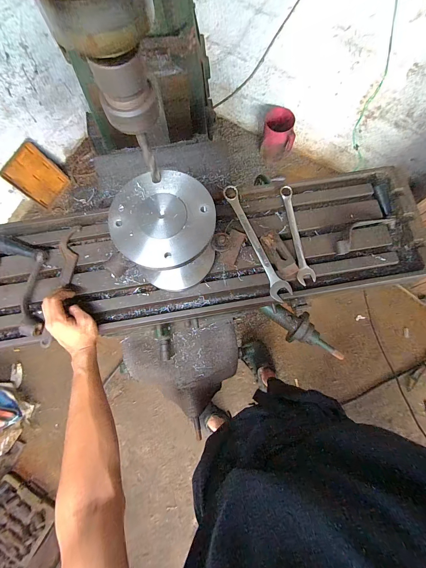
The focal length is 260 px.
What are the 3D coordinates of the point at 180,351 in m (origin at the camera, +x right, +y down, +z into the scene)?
(-0.084, 0.172, 0.679)

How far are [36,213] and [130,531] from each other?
1.718 meters

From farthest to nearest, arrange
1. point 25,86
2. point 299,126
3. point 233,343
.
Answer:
point 299,126
point 25,86
point 233,343

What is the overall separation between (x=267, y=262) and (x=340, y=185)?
0.971 feet

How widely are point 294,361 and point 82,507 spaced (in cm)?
133.9

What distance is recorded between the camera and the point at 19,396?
4.450 ft

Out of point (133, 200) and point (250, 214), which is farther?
point (250, 214)

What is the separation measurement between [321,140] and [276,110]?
313 mm

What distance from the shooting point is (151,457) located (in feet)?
4.273

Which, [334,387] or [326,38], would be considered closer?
[326,38]

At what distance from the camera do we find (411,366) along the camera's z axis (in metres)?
1.412

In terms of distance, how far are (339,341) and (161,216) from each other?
1.455 m

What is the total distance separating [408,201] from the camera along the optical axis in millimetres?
589

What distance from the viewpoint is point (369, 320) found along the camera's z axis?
4.632 feet

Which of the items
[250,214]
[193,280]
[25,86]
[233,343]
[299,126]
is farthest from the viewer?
[299,126]

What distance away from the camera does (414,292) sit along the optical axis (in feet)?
4.761

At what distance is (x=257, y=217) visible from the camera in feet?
1.950

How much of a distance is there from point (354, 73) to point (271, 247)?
116.4 cm

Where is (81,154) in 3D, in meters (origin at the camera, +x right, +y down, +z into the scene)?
(-0.825, -0.814, 1.660)

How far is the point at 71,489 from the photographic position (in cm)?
32.6

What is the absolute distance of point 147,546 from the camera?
1202 millimetres

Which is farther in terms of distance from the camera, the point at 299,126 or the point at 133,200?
the point at 299,126

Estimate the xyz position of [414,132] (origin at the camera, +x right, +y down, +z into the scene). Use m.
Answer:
(0.962, -0.721, 1.259)
